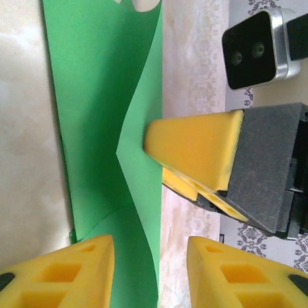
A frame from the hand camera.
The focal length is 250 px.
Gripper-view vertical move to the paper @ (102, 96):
up
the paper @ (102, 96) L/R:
left
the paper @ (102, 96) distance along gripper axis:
4.6 cm
